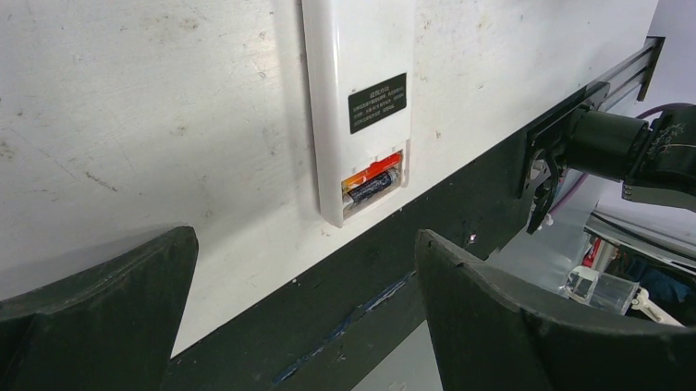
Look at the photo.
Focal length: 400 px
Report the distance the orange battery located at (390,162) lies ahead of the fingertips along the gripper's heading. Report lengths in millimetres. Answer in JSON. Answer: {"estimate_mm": 58}
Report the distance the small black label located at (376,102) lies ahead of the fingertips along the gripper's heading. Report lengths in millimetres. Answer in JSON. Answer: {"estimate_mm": 57}
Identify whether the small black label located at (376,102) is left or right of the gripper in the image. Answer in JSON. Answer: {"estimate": "right"}
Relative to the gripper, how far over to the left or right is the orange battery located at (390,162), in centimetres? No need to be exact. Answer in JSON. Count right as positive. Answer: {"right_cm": 4}
